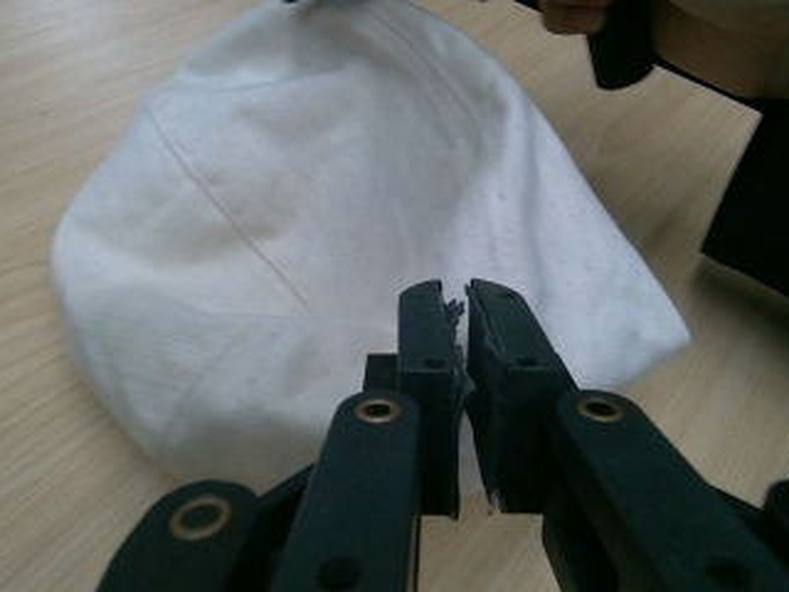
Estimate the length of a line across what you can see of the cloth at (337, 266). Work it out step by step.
Real size ≈ 14.8 cm
Opposite edges: (119, 417), (545, 123)
Size in the image = √((545 - 119)² + (417 - 123)²) = 518 px
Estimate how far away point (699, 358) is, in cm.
20.5
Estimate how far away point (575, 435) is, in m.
0.067
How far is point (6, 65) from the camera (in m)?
0.284
